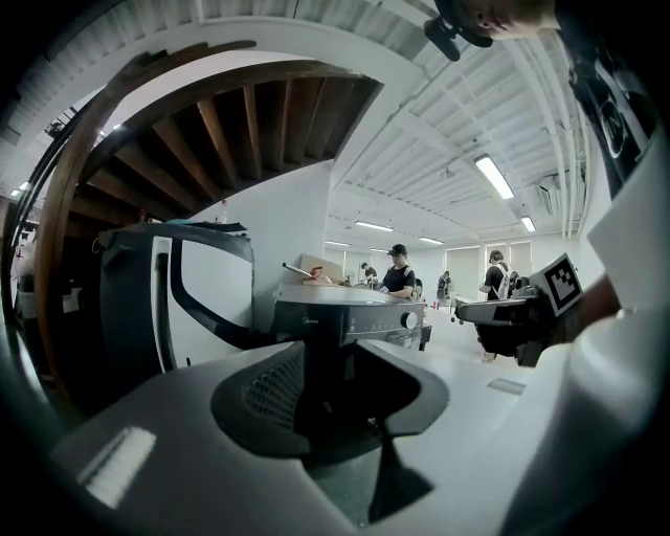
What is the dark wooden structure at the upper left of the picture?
A staircase seen from below
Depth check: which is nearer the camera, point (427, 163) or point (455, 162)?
point (455, 162)
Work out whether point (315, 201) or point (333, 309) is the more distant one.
point (315, 201)
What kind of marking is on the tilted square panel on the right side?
A black-and-white square marker pattern
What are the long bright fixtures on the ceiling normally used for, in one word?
Lighting
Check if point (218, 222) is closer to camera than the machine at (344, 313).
nope
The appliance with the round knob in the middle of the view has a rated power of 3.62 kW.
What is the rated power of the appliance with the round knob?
3.62 kW
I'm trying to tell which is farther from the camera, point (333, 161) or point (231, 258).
point (333, 161)
